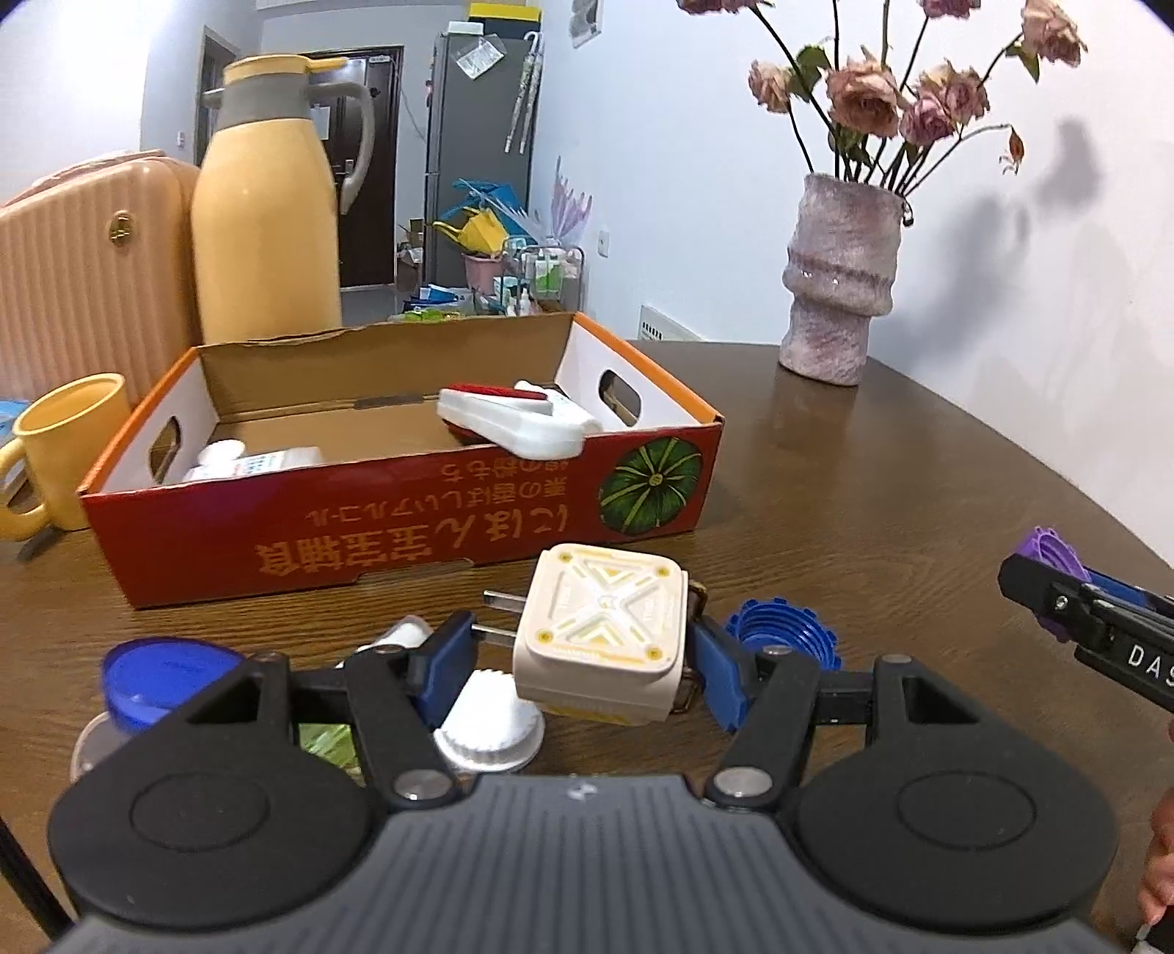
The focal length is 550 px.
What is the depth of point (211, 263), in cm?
34.6
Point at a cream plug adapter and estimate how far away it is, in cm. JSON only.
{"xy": [602, 645], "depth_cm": 12.6}
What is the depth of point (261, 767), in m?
0.055
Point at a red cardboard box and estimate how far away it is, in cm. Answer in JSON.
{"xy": [410, 514], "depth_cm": 23.7}
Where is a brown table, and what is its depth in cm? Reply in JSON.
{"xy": [916, 476], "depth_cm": 41.0}
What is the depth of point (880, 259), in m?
0.497
